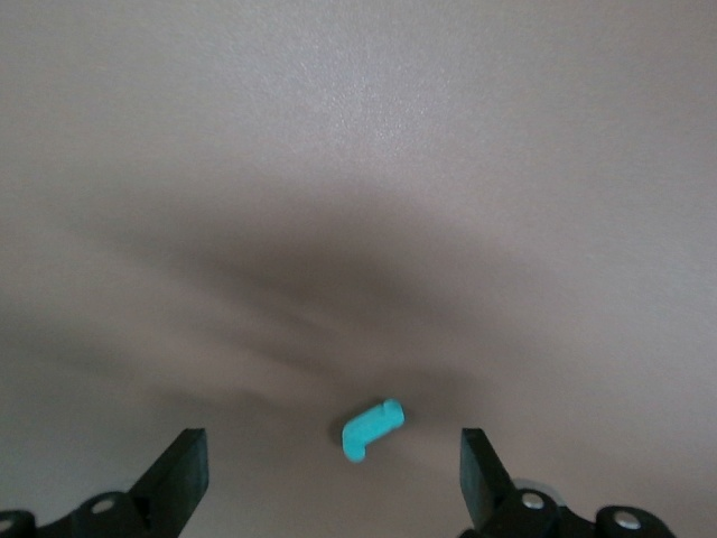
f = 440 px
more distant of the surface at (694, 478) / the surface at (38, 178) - the surface at (694, 478)
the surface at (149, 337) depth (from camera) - 18.6 cm
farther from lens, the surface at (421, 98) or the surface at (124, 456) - the surface at (124, 456)
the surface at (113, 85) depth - 16.1 cm
